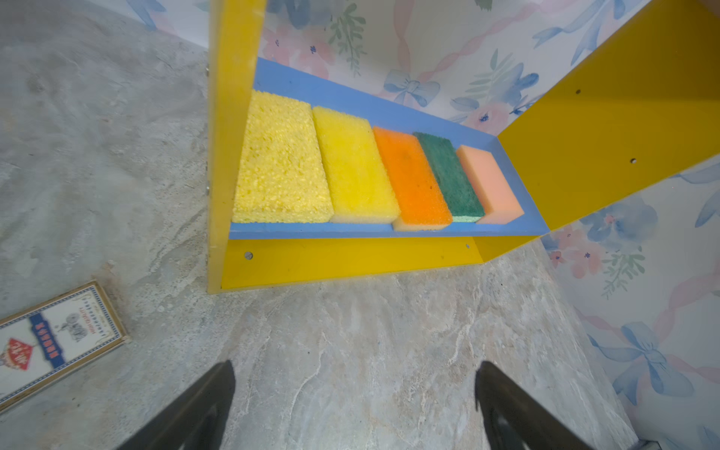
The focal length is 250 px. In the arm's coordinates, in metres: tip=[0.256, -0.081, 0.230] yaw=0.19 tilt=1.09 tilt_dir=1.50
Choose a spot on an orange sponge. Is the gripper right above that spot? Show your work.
Orange sponge: pixel (423, 208)
Going straight down, the gripper lands at: (257, 393)
Error right in the image ≈ 0.112 m
Error up in the image ≈ 0.149 m
Image right, in the arm's axes = (cos(yaw), sin(yaw)) = (cos(0.19), sin(0.19)) = (0.982, 0.189)
Image up, in the arm's axes = (-sin(yaw), cos(yaw)) = (-0.189, 0.982)
Move = error right * image right + error up * image up = 0.112 * (0.982, 0.189) + 0.149 * (-0.189, 0.982) = (0.082, 0.167) m
New position = tip + move = (0.256, -0.081) + (0.082, 0.167) = (0.338, 0.086) m
Distance to move = sqrt(0.082^2 + 0.167^2) = 0.186 m
Lined up (within 0.02 m)? 0.186 >= 0.02, so no
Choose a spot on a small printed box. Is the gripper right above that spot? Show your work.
Small printed box: pixel (68, 330)
Going straight down, the gripper lands at: (257, 393)
Error right in the image ≈ -0.160 m
Error up in the image ≈ 0.042 m
Image right, in the arm's axes = (cos(yaw), sin(yaw)) = (cos(0.19), sin(0.19)) = (0.982, 0.189)
Image up, in the arm's axes = (-sin(yaw), cos(yaw)) = (-0.189, 0.982)
Move = error right * image right + error up * image up = -0.160 * (0.982, 0.189) + 0.042 * (-0.189, 0.982) = (-0.165, 0.011) m
New position = tip + move = (0.256, -0.081) + (-0.165, 0.011) = (0.091, -0.070) m
Distance to move = sqrt((-0.165)^2 + 0.011^2) = 0.165 m
Lined up (within 0.02 m)? 0.165 >= 0.02, so no
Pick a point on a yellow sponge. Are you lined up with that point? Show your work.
Yellow sponge: pixel (281, 192)
Going straight down, the gripper lands at: (257, 393)
Error right in the image ≈ -0.029 m, after correcting for the viewing angle (in raw pixels, the point is right of the landing spot)
Error up in the image ≈ 0.120 m
Image right, in the arm's axes = (cos(yaw), sin(yaw)) = (cos(0.19), sin(0.19)) = (0.982, 0.189)
Image up, in the arm's axes = (-sin(yaw), cos(yaw)) = (-0.189, 0.982)
Move = error right * image right + error up * image up = -0.029 * (0.982, 0.189) + 0.120 * (-0.189, 0.982) = (-0.051, 0.112) m
New position = tip + move = (0.256, -0.081) + (-0.051, 0.112) = (0.205, 0.031) m
Distance to move = sqrt((-0.051)^2 + 0.112^2) = 0.123 m
Lined up (within 0.02 m)? 0.123 >= 0.02, so no
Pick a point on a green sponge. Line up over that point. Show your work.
Green sponge: pixel (456, 188)
Going straight down, the gripper lands at: (257, 393)
Error right in the image ≈ 0.171 m
Error up in the image ≈ 0.197 m
Image right, in the arm's axes = (cos(yaw), sin(yaw)) = (cos(0.19), sin(0.19)) = (0.982, 0.189)
Image up, in the arm's axes = (-sin(yaw), cos(yaw)) = (-0.189, 0.982)
Move = error right * image right + error up * image up = 0.171 * (0.982, 0.189) + 0.197 * (-0.189, 0.982) = (0.131, 0.226) m
New position = tip + move = (0.256, -0.081) + (0.131, 0.226) = (0.387, 0.145) m
Distance to move = sqrt(0.131^2 + 0.226^2) = 0.261 m
Already lined up (within 0.02 m)? 0.261 >= 0.02, so no
